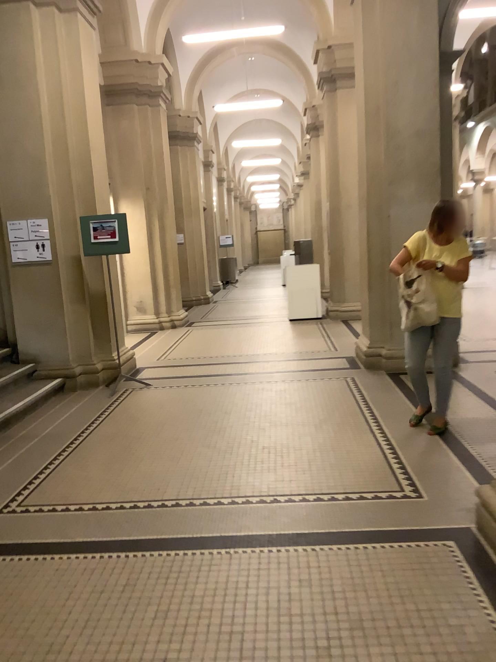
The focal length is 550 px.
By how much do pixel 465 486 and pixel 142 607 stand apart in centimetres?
187

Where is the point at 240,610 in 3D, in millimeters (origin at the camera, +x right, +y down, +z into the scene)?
(-34, 1101, 2166)

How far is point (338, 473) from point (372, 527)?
0.67m

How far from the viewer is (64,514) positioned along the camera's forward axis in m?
3.06

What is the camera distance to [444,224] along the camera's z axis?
3.84m

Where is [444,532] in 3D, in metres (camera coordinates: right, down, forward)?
(0.92, 0.96, 2.61)

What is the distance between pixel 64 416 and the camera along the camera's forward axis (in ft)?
16.1

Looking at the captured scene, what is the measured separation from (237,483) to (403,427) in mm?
1471

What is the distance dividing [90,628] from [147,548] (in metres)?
0.55

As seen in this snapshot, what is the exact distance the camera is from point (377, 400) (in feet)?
15.6

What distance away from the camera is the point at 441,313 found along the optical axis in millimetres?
3854

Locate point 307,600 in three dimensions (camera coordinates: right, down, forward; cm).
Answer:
(23, 108, 220)

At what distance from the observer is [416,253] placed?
3881 millimetres

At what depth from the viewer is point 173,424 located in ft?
14.7

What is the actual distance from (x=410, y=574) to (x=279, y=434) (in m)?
1.85

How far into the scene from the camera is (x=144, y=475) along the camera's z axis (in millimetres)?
3514

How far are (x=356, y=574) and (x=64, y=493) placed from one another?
1.85 metres

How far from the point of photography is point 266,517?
114 inches
